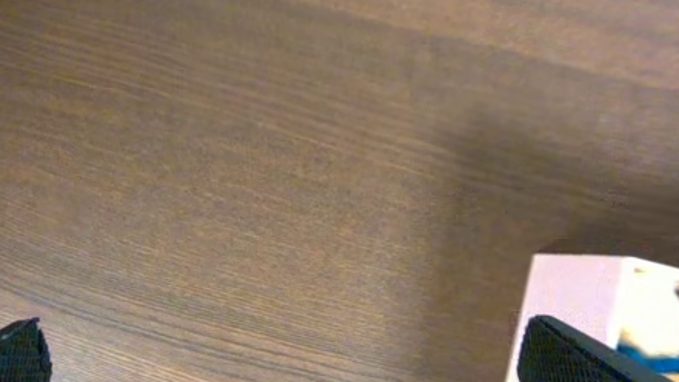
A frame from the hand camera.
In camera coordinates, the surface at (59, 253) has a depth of 34.5 cm.
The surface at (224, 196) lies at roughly 35.5 cm from the camera.
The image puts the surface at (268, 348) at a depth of 34.4 cm.
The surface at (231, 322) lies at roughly 34.5 cm from the camera.
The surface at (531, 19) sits 38.1 cm from the camera.
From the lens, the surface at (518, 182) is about 36.6 cm away.
